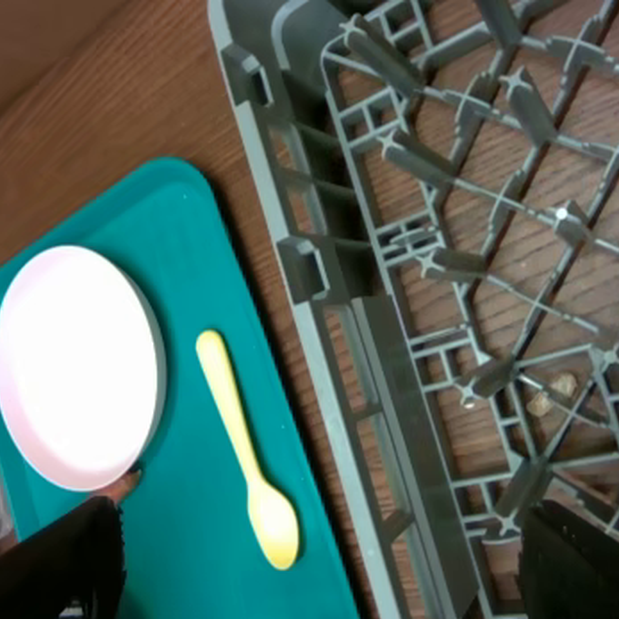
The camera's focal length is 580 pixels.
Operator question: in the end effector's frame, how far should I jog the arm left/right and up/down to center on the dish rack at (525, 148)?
104 millimetres to the right / 28 millimetres up.

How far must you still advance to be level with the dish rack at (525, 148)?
233 millimetres.

